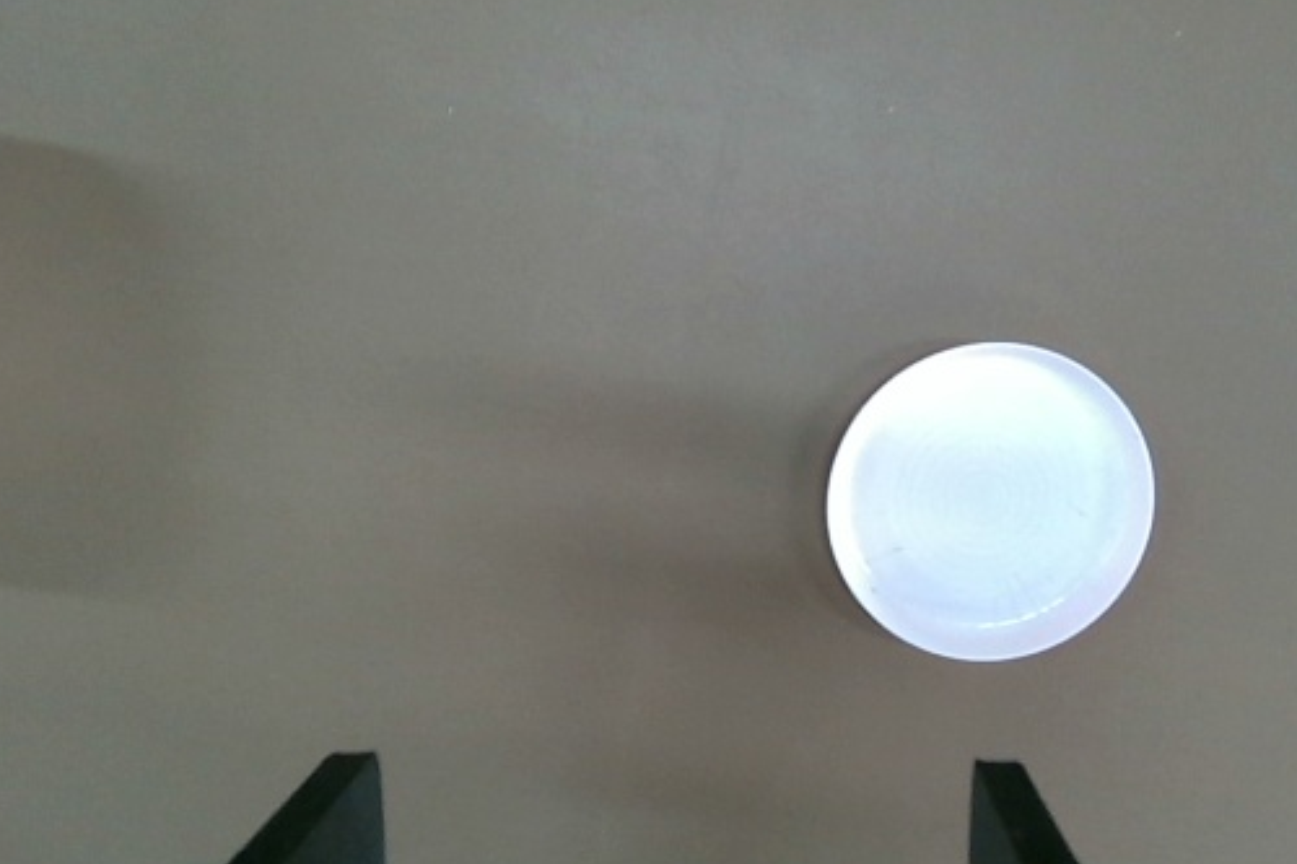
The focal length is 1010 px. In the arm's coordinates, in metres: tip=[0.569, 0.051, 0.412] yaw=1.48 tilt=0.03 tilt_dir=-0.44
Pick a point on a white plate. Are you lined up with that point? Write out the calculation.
White plate: at (992, 486)
Spot straight below the gripper: (734, 421)
Offset right in the image ≈ 0.148 m
Offset up in the image ≈ -0.040 m
Image right, in the arm's axes = (cos(yaw), sin(yaw)) = (cos(1.48), sin(1.48)) = (0.091, 0.996)
Image up, in the arm's axes = (-sin(yaw), cos(yaw)) = (-0.996, 0.091)
Move = offset right × image right + offset up × image up = 0.148 × (0.091, 0.996) + (-0.040) × (-0.996, 0.091) = (0.053, 0.144) m
Target = tip + move = (0.569, 0.051) + (0.053, 0.144) = (0.622, 0.195) m
Distance to move = √(0.053² + 0.144²) = 0.153 m
Lined up (within 0.02 m)? 0.153 ≥ 0.02, so no
